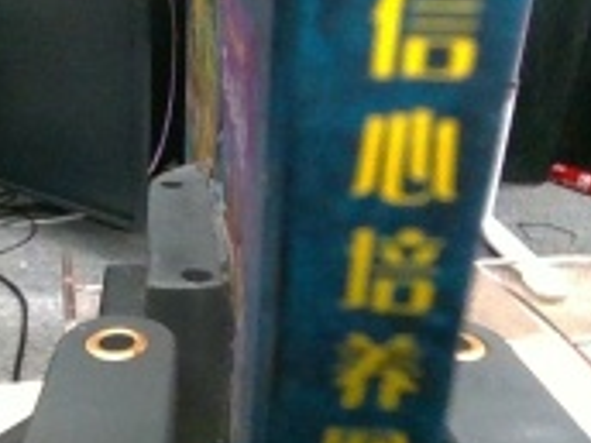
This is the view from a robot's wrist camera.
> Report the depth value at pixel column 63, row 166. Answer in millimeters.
Approx. 1698 mm.
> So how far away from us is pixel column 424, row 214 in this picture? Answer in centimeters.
Approx. 5.2 cm.
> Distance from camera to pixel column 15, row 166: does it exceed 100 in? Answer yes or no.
No.
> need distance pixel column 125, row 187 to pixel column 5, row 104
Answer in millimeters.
Approx. 393 mm.
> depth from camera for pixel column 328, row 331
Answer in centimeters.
Approx. 5.5 cm.
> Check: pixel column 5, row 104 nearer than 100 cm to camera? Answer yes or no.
No.
